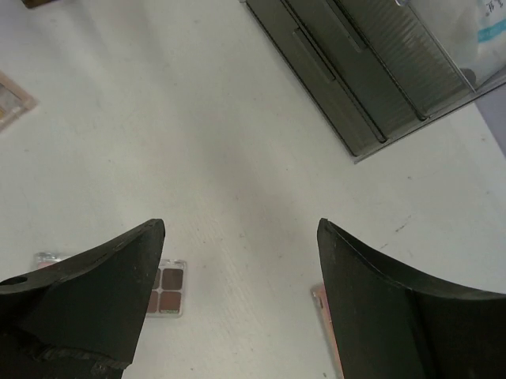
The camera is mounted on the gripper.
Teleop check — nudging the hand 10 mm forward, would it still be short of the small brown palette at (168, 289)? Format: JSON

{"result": true}

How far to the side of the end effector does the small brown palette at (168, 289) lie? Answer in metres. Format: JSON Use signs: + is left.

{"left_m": 0.074}

